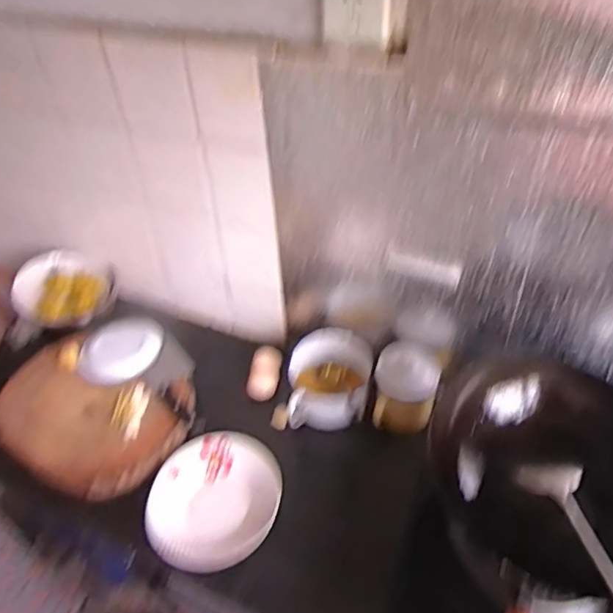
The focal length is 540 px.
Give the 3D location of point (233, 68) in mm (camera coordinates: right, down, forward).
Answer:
(-102, -331, 735)

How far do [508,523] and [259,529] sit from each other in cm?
34.0

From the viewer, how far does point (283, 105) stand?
0.742 m

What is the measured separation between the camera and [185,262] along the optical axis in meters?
1.060

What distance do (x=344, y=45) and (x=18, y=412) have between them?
77.6cm

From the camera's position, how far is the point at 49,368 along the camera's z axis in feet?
3.121

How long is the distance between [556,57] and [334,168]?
0.321 meters

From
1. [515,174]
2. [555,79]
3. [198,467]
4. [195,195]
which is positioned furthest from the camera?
[195,195]

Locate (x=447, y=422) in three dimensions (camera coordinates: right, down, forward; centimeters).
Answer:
(17.4, 14.3, 67.0)

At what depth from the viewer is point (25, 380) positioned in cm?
93.9

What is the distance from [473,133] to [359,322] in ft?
1.366

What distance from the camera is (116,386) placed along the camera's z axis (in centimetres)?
94.4

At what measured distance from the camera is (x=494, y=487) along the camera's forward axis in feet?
2.423

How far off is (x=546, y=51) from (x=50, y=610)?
1604mm

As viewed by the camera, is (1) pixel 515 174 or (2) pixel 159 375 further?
(2) pixel 159 375

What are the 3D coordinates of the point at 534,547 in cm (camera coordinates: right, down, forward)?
(29.3, 30.9, 70.4)

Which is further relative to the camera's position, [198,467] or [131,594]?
[131,594]

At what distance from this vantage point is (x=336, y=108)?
0.716 metres

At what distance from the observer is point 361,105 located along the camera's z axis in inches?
27.56

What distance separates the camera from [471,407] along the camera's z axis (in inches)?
27.37

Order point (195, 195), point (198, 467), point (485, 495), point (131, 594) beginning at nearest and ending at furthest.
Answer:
point (485, 495)
point (198, 467)
point (195, 195)
point (131, 594)

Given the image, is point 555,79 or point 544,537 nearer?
point 555,79

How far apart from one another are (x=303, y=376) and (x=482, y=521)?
40.3 centimetres
